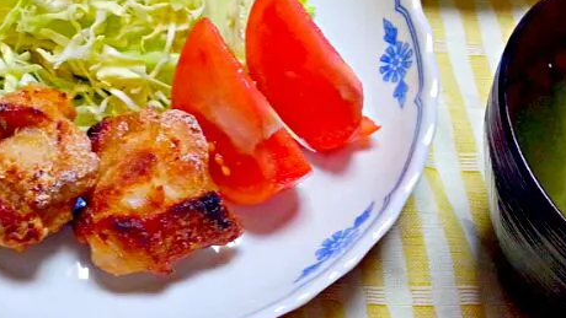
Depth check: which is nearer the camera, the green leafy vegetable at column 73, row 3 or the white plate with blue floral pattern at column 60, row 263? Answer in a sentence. The nearer to the camera, of the green leafy vegetable at column 73, row 3 and the white plate with blue floral pattern at column 60, row 263, is the white plate with blue floral pattern.
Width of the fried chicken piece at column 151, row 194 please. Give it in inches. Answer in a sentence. The fried chicken piece at column 151, row 194 is approximately 2.0in in width.
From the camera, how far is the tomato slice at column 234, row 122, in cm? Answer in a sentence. The z-distance from the camera to the tomato slice at column 234, row 122 is 39.2cm.
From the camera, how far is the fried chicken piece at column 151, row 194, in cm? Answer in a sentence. The camera sees the fried chicken piece at column 151, row 194 at a depth of 36.8cm.
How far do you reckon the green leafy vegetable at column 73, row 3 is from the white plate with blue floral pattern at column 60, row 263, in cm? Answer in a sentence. The 3D distance between the green leafy vegetable at column 73, row 3 and the white plate with blue floral pattern at column 60, row 263 comes to 11.0cm.
